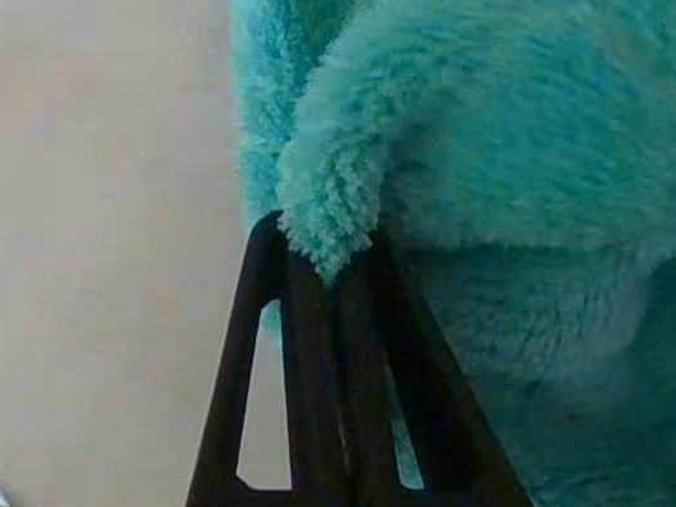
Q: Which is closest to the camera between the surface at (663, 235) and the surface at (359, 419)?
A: The surface at (359, 419).
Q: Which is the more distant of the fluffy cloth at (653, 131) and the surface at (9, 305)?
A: The surface at (9, 305).
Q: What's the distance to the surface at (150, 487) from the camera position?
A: 14.4 cm.
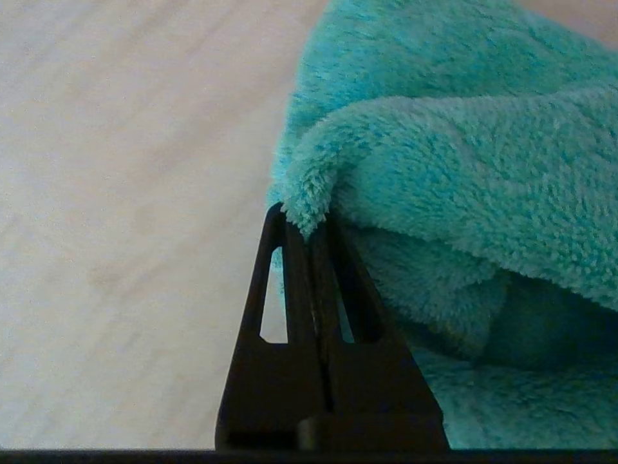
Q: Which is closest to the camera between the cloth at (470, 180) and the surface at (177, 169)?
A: The cloth at (470, 180).
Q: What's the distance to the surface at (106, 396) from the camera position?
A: 14.5 cm.
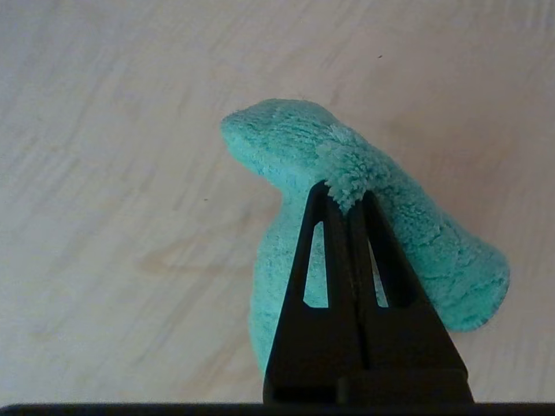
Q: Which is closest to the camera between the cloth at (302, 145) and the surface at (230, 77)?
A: The cloth at (302, 145).
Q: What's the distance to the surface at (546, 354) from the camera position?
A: 22.1 cm.
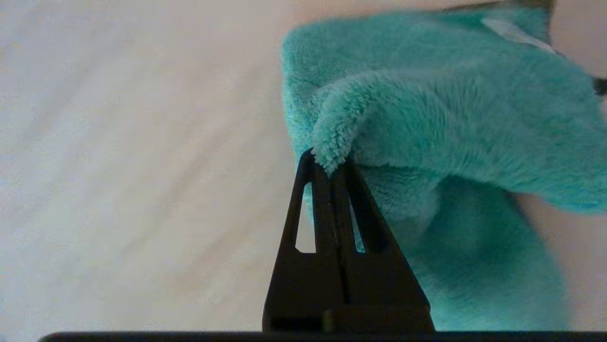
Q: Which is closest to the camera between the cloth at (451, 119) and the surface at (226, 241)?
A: The cloth at (451, 119).
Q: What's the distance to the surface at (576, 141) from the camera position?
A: 13.4 cm.
